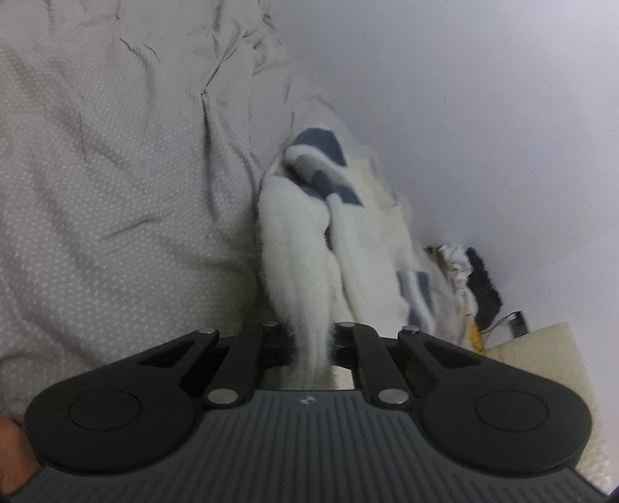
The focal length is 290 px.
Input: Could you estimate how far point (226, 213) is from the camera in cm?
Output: About 31.0 cm.
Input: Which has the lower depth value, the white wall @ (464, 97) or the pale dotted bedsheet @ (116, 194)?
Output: The pale dotted bedsheet.
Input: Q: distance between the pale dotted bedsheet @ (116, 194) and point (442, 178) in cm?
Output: About 130.0 cm.
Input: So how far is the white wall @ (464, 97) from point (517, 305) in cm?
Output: About 117.5 cm.
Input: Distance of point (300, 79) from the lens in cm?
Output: About 67.3 cm.
